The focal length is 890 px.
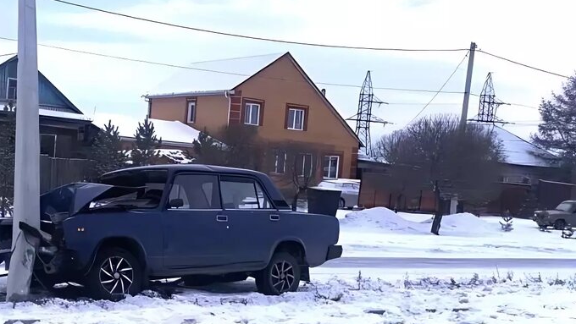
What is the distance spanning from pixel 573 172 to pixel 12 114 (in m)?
35.4

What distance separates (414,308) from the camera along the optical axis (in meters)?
11.3

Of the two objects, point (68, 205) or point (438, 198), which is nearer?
point (68, 205)

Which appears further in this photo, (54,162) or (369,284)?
(54,162)

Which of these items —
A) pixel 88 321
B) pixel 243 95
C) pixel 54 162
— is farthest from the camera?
pixel 243 95

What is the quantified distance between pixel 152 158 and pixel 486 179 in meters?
13.7

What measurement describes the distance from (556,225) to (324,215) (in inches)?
1177

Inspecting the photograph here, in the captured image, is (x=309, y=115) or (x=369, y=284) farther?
(x=309, y=115)

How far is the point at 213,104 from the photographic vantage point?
49.6m

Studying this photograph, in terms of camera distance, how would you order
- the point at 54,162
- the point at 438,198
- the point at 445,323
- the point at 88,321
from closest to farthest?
the point at 88,321, the point at 445,323, the point at 54,162, the point at 438,198

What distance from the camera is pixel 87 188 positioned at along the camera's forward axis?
35.3 ft

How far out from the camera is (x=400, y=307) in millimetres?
11260

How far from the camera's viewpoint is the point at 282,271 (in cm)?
1226

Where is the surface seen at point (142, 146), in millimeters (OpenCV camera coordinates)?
(-4796, -499, 29167)

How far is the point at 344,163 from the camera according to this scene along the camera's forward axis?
5253cm

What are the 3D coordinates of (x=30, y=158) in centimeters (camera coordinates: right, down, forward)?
(-293, -3, 994)

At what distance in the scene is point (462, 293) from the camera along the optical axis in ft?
42.9

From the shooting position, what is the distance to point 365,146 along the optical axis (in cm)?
6010

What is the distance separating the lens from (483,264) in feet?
69.4

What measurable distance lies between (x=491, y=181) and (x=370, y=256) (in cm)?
1688

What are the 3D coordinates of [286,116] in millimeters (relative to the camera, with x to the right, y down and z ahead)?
(-82, -2593, 50617)

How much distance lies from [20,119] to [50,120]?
32.6 metres

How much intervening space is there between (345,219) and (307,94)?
19.3 meters
